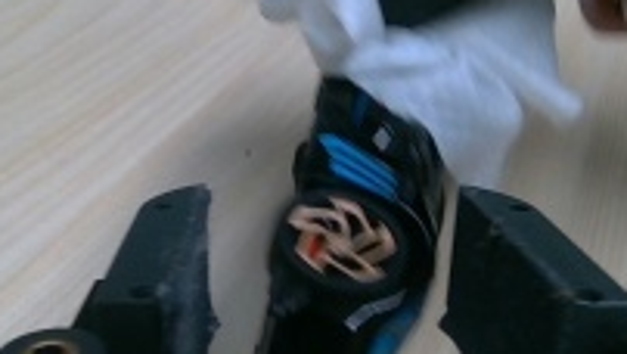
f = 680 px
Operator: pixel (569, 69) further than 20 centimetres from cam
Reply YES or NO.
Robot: YES
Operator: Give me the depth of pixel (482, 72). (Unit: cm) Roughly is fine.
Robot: about 15 centimetres
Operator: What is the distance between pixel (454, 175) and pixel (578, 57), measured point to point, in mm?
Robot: about 184 millimetres
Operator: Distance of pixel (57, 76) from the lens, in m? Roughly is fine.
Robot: about 0.23 metres
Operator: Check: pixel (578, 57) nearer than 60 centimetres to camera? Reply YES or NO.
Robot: YES
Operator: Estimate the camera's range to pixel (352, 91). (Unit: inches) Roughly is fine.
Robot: about 6 inches
